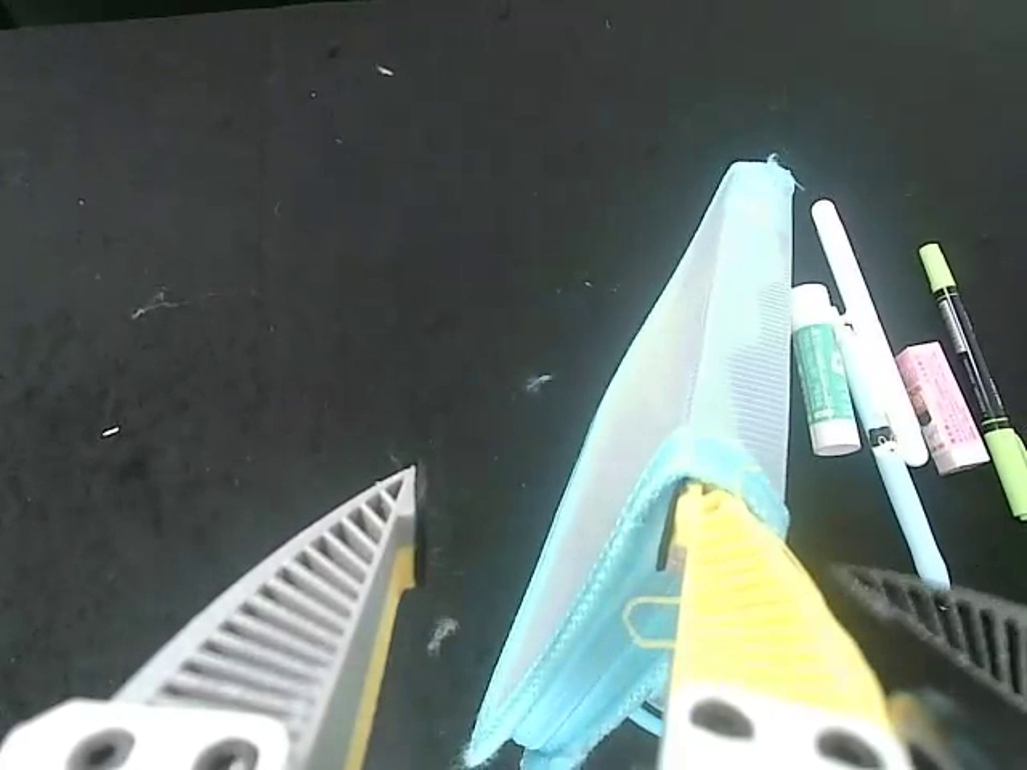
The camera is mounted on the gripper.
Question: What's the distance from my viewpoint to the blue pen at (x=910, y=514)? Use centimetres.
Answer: About 28.3 cm.

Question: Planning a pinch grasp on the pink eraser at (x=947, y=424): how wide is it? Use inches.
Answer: 0.7 in wide.

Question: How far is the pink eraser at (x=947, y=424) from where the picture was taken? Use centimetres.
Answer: It's about 29.3 cm away.

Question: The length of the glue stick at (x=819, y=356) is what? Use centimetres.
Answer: Probably 7.5 cm.

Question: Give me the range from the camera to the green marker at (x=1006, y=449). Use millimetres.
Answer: 288 mm.

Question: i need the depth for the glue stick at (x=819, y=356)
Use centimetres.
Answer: 30.0 cm, roughly.

